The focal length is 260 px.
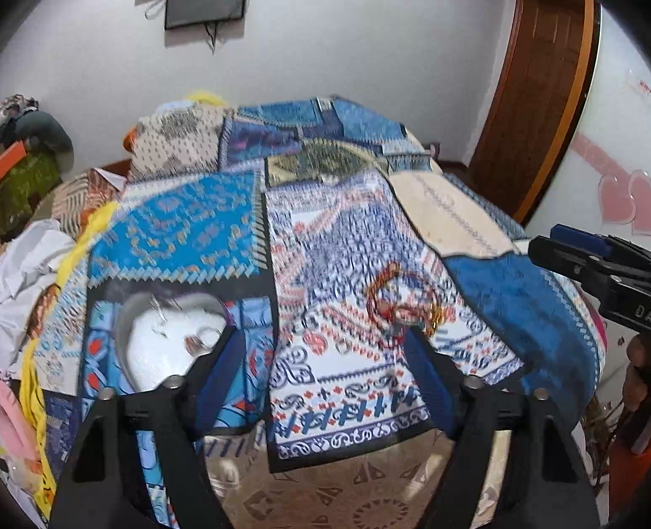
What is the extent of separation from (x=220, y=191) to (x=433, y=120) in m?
1.864

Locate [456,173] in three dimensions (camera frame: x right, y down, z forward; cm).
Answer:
(114.3, -79.4, 194.4)

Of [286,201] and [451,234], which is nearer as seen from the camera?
[451,234]

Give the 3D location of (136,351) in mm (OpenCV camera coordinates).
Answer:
(-146, 67, 152)

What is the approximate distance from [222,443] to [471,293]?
0.743 feet

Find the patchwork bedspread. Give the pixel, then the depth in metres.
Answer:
[324, 252], 0.236 metres

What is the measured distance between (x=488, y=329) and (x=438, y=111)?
1.961 metres

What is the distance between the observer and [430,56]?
1.184m

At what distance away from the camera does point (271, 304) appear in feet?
0.732

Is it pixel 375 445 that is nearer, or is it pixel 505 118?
pixel 375 445

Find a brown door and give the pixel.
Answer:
[532,97]

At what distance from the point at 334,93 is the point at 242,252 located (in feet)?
4.712

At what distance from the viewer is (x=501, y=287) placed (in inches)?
8.04

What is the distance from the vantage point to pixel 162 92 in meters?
0.925

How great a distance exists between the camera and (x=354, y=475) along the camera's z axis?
9.7cm

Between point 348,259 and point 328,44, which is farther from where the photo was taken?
point 328,44

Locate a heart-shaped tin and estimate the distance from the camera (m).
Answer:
(165, 329), 0.170 m

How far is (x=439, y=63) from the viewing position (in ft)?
4.028

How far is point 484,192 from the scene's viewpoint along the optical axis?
5.794 ft

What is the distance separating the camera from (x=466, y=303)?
0.192 m
